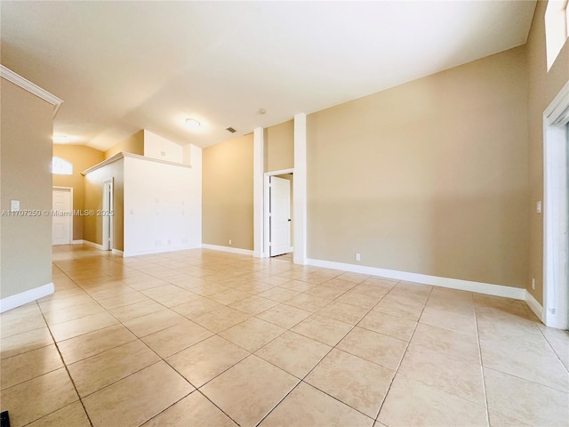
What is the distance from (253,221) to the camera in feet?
19.5

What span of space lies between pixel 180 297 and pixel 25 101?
310 cm

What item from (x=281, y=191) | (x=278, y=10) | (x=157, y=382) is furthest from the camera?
(x=281, y=191)

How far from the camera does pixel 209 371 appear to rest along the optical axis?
5.03 ft

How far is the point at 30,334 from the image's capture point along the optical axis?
2025mm

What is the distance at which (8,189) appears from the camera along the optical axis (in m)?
2.58

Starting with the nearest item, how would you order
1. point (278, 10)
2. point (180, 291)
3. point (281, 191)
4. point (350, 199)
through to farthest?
point (278, 10)
point (180, 291)
point (350, 199)
point (281, 191)

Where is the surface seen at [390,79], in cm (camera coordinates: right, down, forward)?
(174, -219, 364)

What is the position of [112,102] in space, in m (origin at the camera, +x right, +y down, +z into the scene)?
(-3.91, -2.52, 5.06)

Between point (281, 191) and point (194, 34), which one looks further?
point (281, 191)

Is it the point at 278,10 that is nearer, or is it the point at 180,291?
the point at 278,10

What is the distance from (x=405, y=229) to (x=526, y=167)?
1.61m

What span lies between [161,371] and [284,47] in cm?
396

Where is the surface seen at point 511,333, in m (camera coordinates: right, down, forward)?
(2.10, 1.10, 2.06)

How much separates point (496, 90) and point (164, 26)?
452cm

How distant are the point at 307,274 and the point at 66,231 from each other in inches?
374

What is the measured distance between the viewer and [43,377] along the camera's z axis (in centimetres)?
148

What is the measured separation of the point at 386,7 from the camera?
8.38 feet

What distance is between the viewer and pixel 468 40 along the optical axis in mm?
2842

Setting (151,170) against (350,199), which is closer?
(350,199)

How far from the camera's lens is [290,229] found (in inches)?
257

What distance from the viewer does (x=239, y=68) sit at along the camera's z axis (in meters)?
3.71

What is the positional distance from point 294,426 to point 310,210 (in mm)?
3902
